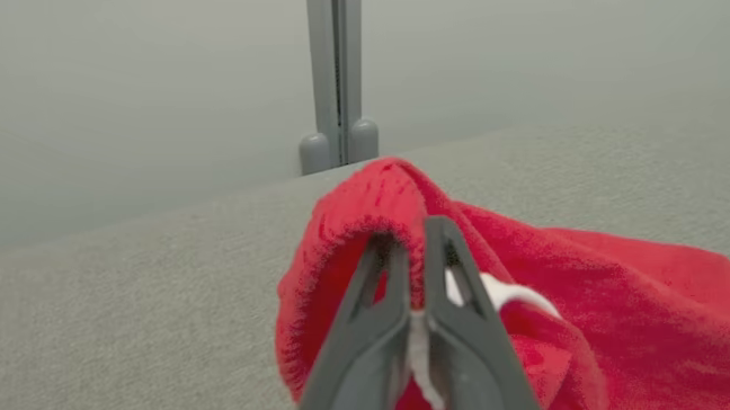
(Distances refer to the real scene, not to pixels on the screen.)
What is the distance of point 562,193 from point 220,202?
9.90 inches

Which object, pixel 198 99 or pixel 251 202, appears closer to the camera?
pixel 251 202

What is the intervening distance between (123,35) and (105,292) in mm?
334

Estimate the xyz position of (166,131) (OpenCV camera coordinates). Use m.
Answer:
(-0.221, -0.083, 0.649)

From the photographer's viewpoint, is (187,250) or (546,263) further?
(187,250)

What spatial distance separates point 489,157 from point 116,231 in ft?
0.921

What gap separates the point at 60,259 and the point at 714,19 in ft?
3.350

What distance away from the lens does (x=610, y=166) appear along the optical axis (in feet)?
1.413

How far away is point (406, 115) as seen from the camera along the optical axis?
2.552 feet

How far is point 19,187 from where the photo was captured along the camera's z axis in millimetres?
621

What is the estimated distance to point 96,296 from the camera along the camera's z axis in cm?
33.4

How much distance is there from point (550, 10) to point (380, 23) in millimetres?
261

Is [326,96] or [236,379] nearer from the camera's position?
[236,379]

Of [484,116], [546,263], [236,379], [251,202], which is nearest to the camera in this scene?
[546,263]

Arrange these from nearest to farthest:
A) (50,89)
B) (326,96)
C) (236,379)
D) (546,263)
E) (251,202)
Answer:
(546,263), (236,379), (251,202), (50,89), (326,96)

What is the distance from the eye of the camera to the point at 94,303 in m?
0.330

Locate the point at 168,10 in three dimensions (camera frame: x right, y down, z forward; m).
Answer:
(-0.196, -0.196, 0.577)

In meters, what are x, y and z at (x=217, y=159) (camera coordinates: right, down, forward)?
(-0.176, -0.056, 0.695)

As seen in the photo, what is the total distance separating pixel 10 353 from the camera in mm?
303

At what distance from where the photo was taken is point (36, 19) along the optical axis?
0.538 metres

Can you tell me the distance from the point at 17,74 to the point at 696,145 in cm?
63.7

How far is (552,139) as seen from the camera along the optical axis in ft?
1.557

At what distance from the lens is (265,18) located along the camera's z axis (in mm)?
619
